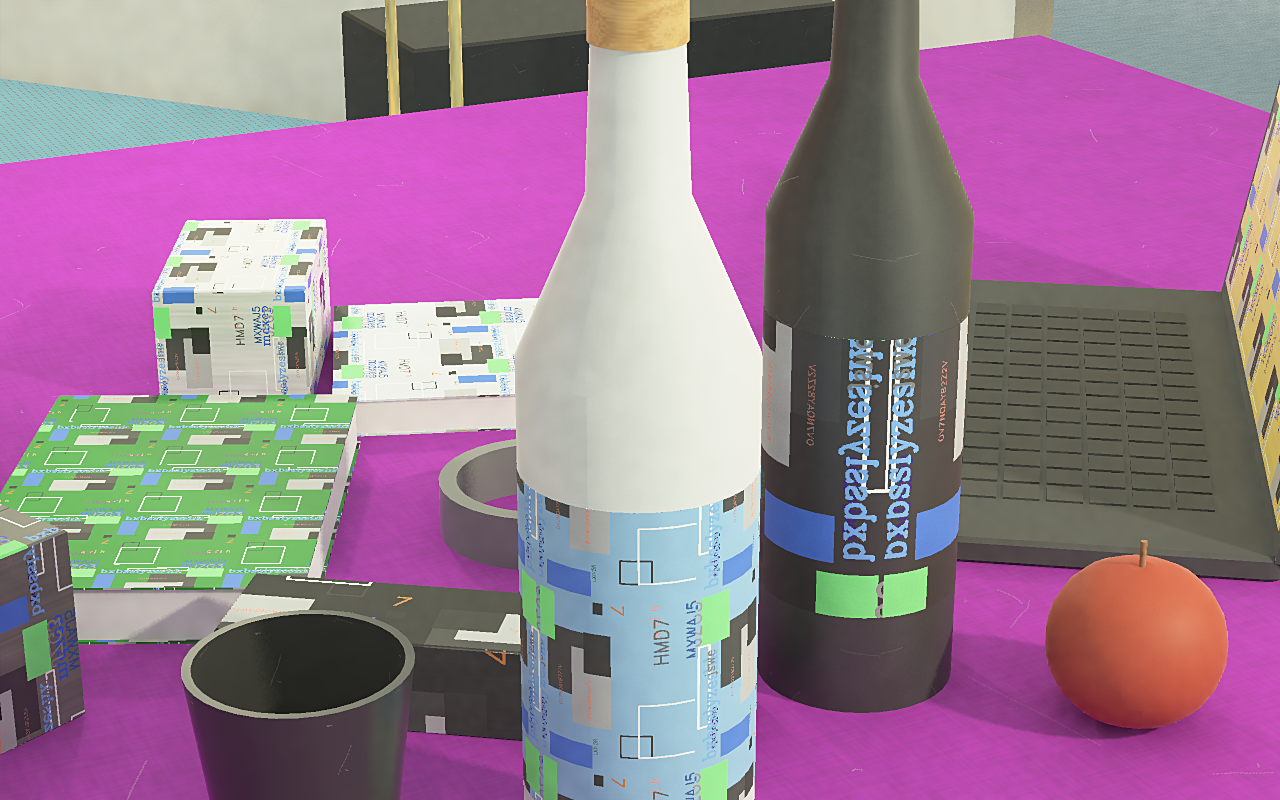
Which of the box at (243, 308) and the spot at (145, 273) is at the front, depth-wise? -> the box at (243, 308)
Please report the distance between the lens and the book at (185, 502). (in cm) -> 102.4 centimeters
which is deeper the spot at (1108, 414) or the spot at (980, 286) -> the spot at (980, 286)
Tell me the distance between the camera and the spot at (579, 535). (in cm) -> 71.6 centimeters
Is the spot at (966, 496) or is the spot at (225, 20) the farther one from the camera? -> the spot at (225, 20)
I want to know how far the spot at (894, 507) is from the camera. (in cm) -> 87.3 centimeters
